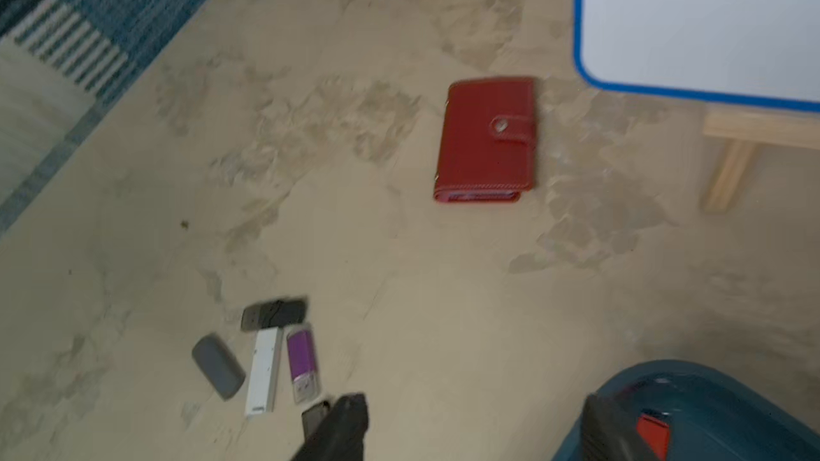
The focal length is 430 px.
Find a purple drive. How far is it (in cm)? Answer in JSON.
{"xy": [304, 372], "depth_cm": 31.5}
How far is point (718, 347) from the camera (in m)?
0.260
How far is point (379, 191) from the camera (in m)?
0.384
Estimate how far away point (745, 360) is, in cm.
25.3
